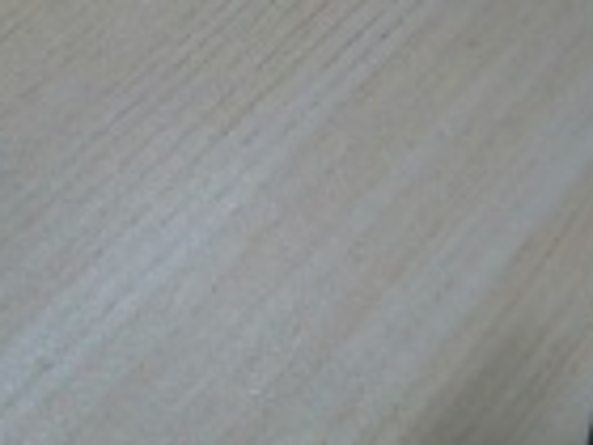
Query: What is the distance between the camera and the surface at (2, 125)? [cm] Roughly is fine.
Result: 12 cm, roughly.
Query: From the camera, how far is the surface at (472, 112)? [cm] Roughly is fine.
Result: Close to 14 cm.
Query: whats closer to the camera the surface at (129, 349) or the surface at (421, 184)
Result: The surface at (129, 349) is closest.
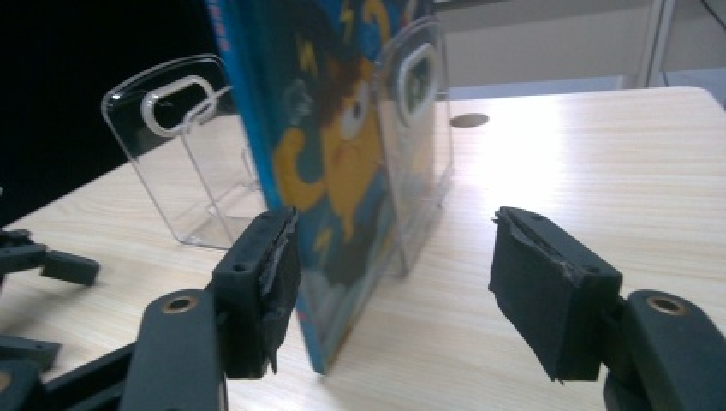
Query: What is the distance between the camera and the surface at (529, 122)? [cm] Roughly is fine.
Result: 43 cm, roughly.
Query: From the camera, how far is the surface at (456, 81)? [cm] Roughly is fine.
Result: Close to 156 cm.
Query: whats closer to the camera the surface at (528, 369) or the surface at (331, 86)
Result: The surface at (331, 86) is closest.
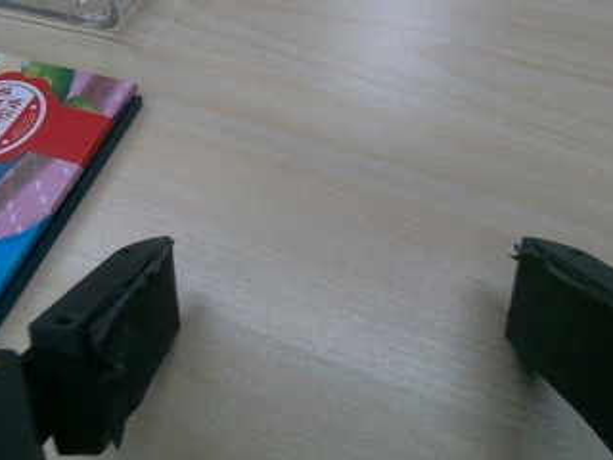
Query: What is the distance between the camera and the surface at (328, 336)? [cm] Roughly is fine.
Result: 11 cm, roughly.
Query: From the camera, how far is the surface at (167, 386)? [cm] Roughly is fine.
Result: Close to 10 cm.
Query: whats closer to the camera the surface at (205, 248) or the surface at (577, 296)
Result: The surface at (577, 296) is closest.
